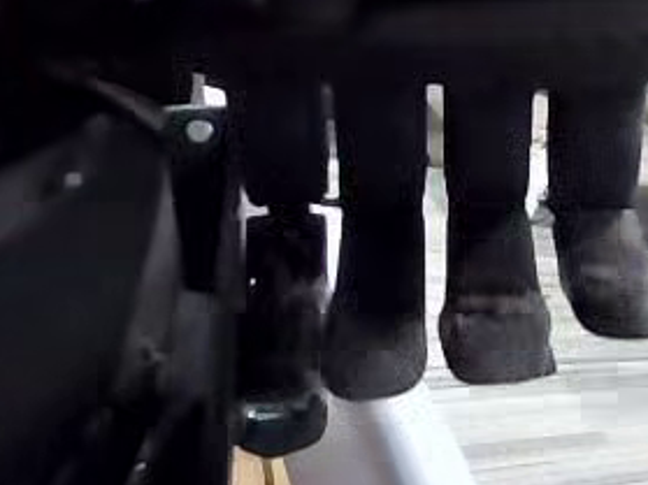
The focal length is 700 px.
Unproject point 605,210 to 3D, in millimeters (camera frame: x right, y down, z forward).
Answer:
(46, -5, 109)

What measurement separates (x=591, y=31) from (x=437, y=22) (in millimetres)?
14

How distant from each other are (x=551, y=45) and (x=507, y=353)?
0.06m

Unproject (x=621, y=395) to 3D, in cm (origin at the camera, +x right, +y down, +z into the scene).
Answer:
(49.2, 25.6, 111.3)

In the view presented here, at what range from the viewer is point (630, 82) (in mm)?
69

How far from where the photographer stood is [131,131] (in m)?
0.07

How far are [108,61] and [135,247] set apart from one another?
17 mm

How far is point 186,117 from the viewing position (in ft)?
0.34

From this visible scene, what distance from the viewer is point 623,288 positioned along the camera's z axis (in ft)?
0.34

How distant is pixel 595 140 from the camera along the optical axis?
0.342ft

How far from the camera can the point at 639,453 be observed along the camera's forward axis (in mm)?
1008

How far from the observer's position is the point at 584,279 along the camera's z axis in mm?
107

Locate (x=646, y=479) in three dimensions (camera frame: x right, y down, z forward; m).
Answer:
(0.464, 0.342, 0.960)

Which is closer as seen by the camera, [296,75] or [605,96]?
[296,75]

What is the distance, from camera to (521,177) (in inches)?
4.21

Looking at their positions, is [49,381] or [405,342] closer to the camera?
[49,381]

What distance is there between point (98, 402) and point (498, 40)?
0.162ft

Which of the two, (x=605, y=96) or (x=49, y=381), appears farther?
(x=605, y=96)

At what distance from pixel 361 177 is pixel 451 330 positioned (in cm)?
2.8

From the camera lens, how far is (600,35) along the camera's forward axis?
0.200ft
